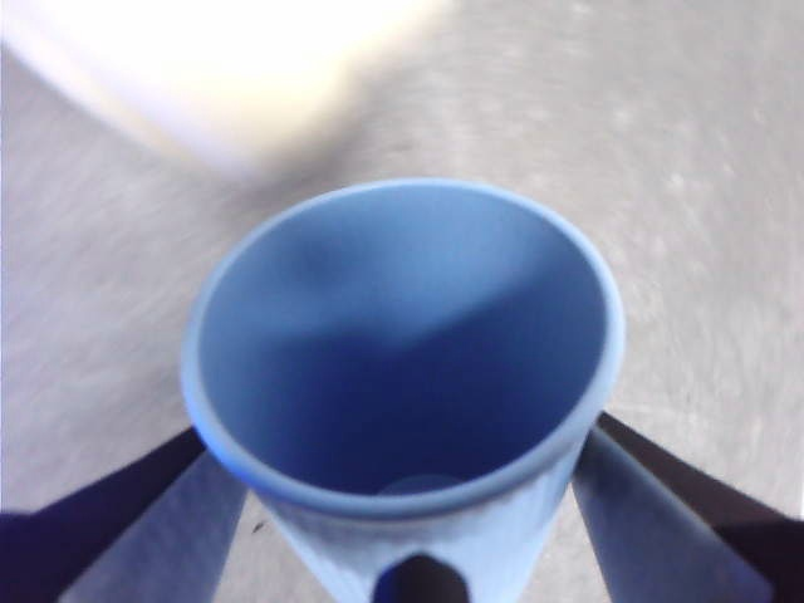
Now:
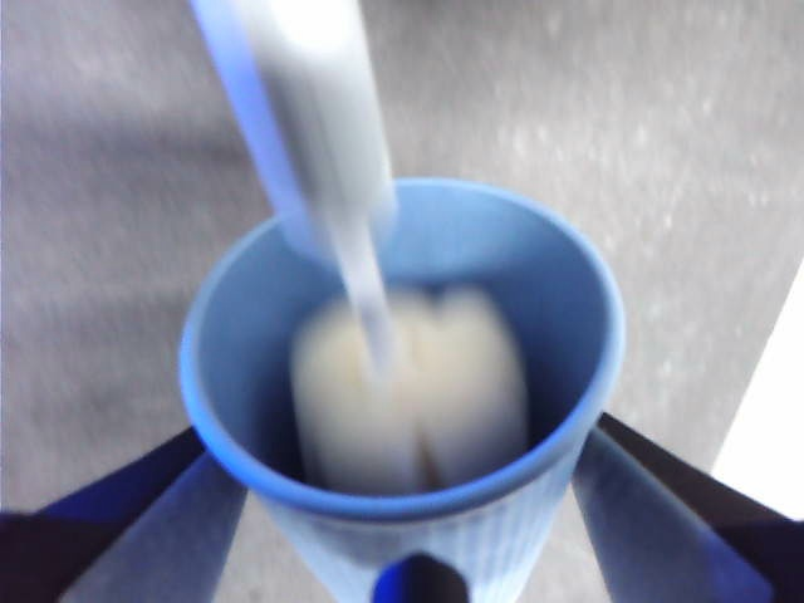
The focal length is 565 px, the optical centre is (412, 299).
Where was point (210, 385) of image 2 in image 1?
on the gripper
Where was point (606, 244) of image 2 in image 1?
[512, 57]
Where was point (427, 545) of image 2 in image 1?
moved
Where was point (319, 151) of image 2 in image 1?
out of view
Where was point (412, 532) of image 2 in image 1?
moved
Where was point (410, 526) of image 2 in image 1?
moved
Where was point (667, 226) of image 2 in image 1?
[589, 17]
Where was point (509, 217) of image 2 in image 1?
moved
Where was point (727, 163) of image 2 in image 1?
out of view
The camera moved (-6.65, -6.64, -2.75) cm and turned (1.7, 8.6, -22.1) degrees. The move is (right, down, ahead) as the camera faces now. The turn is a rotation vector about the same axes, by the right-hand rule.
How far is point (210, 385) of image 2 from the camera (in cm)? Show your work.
Same point in image 1: it moves with the camera, so can't triangulate
Depth ~ 9.0 cm
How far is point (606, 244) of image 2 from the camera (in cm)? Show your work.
Same point in image 1: (512, 57)
Lens distortion: small
Corrected for the turn = (512, 57) rotated by (-1.7, -8.6, 22.1) degrees = (505, 120)
Parallax in y = 120 - 244 = -124 px
Pixels from centre = 120 - 299 = -179 px
Depth = (focal length * move down - pixels from centre * move ahead) / parallax = (565 * (-6.64) - (-179) * (-2.75)) / (-124) = (-3751.6 - 492.25) / (-124) = -4243.85 / (-124) = 34.2 cm
